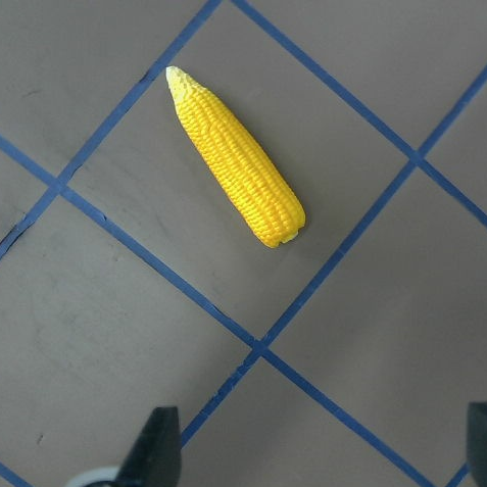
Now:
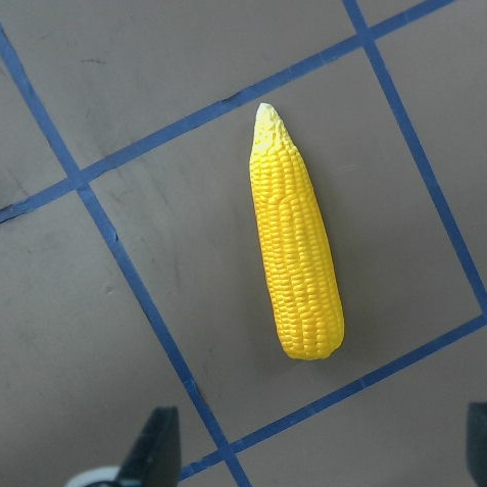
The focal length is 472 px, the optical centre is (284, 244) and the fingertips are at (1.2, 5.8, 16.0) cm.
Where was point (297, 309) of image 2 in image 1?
[257, 204]
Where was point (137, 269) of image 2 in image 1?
[130, 234]
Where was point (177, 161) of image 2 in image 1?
[125, 141]
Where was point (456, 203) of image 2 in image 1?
[350, 83]
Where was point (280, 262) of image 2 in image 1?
[229, 174]
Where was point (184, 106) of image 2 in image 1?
[113, 98]
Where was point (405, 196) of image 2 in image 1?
[309, 94]
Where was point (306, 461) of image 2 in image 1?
[325, 330]
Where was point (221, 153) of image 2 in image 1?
[155, 121]
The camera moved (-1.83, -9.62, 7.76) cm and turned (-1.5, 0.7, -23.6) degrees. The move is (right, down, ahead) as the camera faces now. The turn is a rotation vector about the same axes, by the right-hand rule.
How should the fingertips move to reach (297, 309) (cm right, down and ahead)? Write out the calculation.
Same point in image 1: (257, 204)
Lens distortion: small
Corrected for the turn = (257, 204) rotated by (1.5, -0.7, 23.6) degrees = (272, 183)
Parallax in y = 183 - 309 = -126 px
Pixels from centre = 183 - 244 = -61 px
Depth = (focal length * move down - pixels from centre * move ahead) / parallax = (472 * (-9.62) - (-61) * 7.76) / (-126) = (-4540.64 - (-473.36)) / (-126) = -4067.28 / (-126) = 32.3 cm
Right of the camera = (x - centre x) * depth / focal length = (297 - 284) * 32.3 / 472 = 0.9 cm
Down from the camera = (y - centre y) * depth / focal length = (309 - 244) * 32.3 / 472 = 4.4 cm
From the fingertips = (right, down, depth) - fingertips = (0.9, 4.4, 32.3) - (1.2, 5.8, 16.0) = (-0.3, -1.4, 16.3) cm
Would the fingertips close on that exact spot? no
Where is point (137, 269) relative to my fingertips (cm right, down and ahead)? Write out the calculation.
Same point in image 1: (130, 234)
Lens distortion: small
Corrected for the turn = (130, 234) rotated by (1.5, -0.7, 23.6) degrees = (143, 159)
Parallax in y = 159 - 269 = -110 px
Pixels from centre = 159 - 244 = -85 px
Depth = (focal length * move down - pixels from centre * move ahead) / parallax = (472 * (-9.62) - (-85) * 7.76) / (-110) = (-4540.64 - (-659.6)) / (-110) = -3881.04 / (-110) = 35.3 cm
Right of the camera = (x - centre x) * depth / focal length = (137 - 284) * 35.3 / 472 = -11.0 cm
Down from the camera = (y - centre y) * depth / focal length = (269 - 244) * 35.3 / 472 = 1.9 cm
From the fingertips = (right, down, depth) - fingertips = (-11.0, 1.9, 35.3) - (1.2, 5.8, 16.0) = (-12.2, -3.9, 19.3) cm
Would the fingertips close on that exact spot? no
